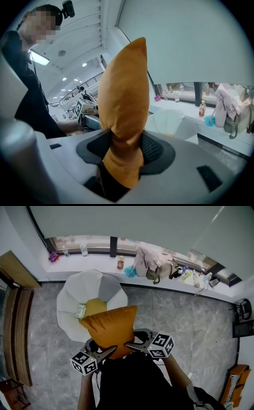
How far away does the fabric at pixel [123, 115] sit from the point where this was shot, in cm? Number only. -> 8
How far back from the lens is the spot at pixel [151, 83], in cm? Number only. -> 135
Compare the depth of the spot at pixel [178, 82] and the spot at pixel [127, 70]. Which is farther? -> spot at pixel [178, 82]
Give the depth of the spot at pixel [149, 68] relative to the camera. In cm, please. Number only. -> 117
